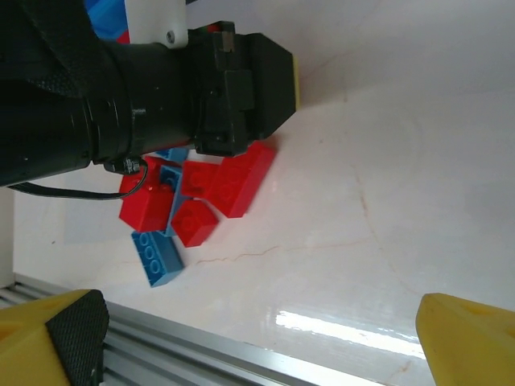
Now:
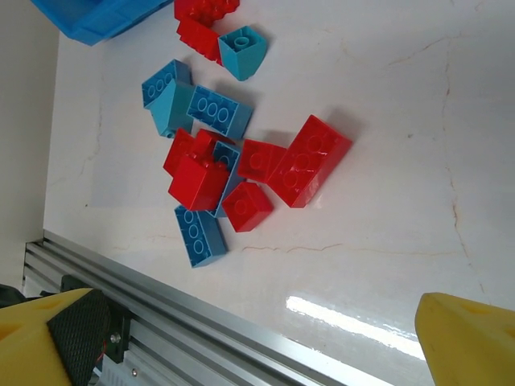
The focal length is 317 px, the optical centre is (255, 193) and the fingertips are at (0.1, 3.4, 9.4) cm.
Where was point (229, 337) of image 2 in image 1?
[192, 350]
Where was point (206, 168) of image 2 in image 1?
[149, 191]
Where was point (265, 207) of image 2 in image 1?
[209, 221]
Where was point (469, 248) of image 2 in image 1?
[378, 234]
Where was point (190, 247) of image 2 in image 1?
[147, 268]
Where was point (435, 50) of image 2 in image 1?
[331, 66]
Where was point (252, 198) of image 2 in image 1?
[195, 214]
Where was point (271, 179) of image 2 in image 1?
[209, 195]
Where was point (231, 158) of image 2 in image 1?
[175, 179]
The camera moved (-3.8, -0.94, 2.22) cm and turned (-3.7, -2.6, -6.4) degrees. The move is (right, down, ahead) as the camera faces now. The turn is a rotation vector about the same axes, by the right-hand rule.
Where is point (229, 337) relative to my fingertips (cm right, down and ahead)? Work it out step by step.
Match in image 1: (192, 350)
Lens distortion: small
With the camera's turn undone = (192, 350) rotated by (3.7, 2.6, 6.4) degrees = (193, 317)
Shift in x = 193 − 229 = -36 px
Pixels from centre = 193 − 255 = -62 px
Depth = (focal length × move right − pixels from centre × move ahead) / shift = (317 × (-3.8) − (-62) × 2.22) / (-36) = (-1204.6 − (-137.64)) / (-36) = -1066.96 / (-36) = 29.6 cm
Right of the camera = (x − centre x) × depth / focal length = (229 − 255) × 29.6 / 317 = -2.4 cm
Down from the camera = (y − centre y) × depth / focal length = (337 − 193) × 29.6 / 317 = 13.4 cm
From the fingertips = (right, down, depth) − fingertips = (-2.4, 13.4, 29.6) − (0.1, 3.4, 9.4) = (-2.5, 10.0, 20.2) cm
Between the fingers? no
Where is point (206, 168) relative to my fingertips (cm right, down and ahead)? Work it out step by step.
Match in image 1: (149, 191)
Lens distortion: small
With the camera's turn undone = (149, 191) rotated by (3.7, 2.6, 6.4) degrees = (166, 160)
Shift in x = 166 − 206 = -40 px
Pixels from centre = 166 − 255 = -89 px
Depth = (focal length × move right − pixels from centre × move ahead) / shift = (317 × (-3.8) − (-89) × 2.22) / (-40) = (-1204.6 − (-197.58)) / (-40) = -1007.02 / (-40) = 25.2 cm
Right of the camera = (x − centre x) × depth / focal length = (206 − 255) × 25.2 / 317 = -3.9 cm
Down from the camera = (y − centre y) × depth / focal length = (168 − 193) × 25.2 / 317 = -2.0 cm
From the fingertips = (right, down, depth) − fingertips = (-3.9, -2.0, 25.2) − (0.1, 3.4, 9.4) = (-4.0, -5.4, 15.8) cm
Between the fingers? no
